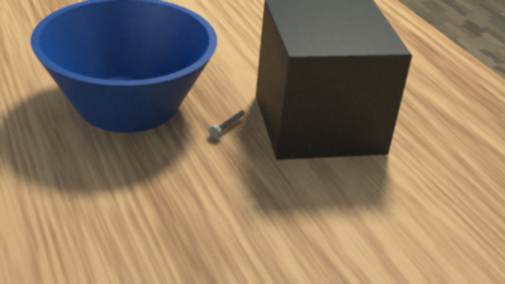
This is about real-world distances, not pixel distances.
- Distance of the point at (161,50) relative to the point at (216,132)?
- 0.07 m
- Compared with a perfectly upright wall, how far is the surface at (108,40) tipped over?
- 26 degrees
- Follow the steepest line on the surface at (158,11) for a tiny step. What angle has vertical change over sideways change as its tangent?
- 65 degrees
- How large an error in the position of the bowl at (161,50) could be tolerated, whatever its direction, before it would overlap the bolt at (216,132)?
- 0.02 m
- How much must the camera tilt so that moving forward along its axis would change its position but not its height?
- 36 degrees
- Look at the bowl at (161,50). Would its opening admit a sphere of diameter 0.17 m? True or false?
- false
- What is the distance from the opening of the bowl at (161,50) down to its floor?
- 0.04 m
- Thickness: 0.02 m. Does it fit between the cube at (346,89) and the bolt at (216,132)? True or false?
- false
